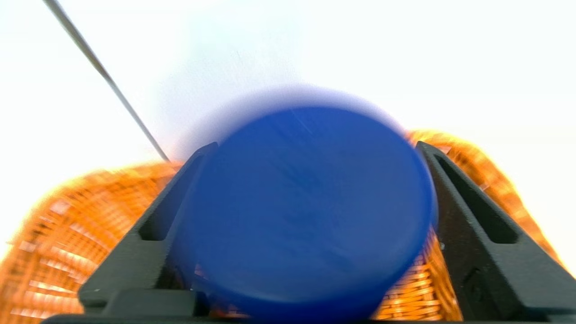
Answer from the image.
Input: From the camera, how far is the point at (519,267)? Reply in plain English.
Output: From the look of it, the point at (519,267) is 6.9 centimetres from the camera.
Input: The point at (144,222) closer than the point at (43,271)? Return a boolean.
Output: true
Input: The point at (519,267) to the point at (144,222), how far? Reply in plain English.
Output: The 3D distance between the point at (519,267) and the point at (144,222) comes to 9.8 centimetres.
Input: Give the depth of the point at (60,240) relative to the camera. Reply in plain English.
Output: Measured from the camera, the point at (60,240) is 19.6 centimetres away.
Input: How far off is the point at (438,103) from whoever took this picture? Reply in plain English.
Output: The camera depth at the point at (438,103) is 31.1 centimetres.
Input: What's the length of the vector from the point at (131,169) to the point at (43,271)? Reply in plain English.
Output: A straight line from the point at (131,169) to the point at (43,271) would be 8.1 centimetres long.
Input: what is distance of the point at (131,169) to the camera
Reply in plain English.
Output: The z-distance from the camera to the point at (131,169) is 21.0 centimetres.
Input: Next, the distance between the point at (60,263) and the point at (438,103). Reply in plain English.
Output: The point at (60,263) and the point at (438,103) sit about 35.8 centimetres from each other.
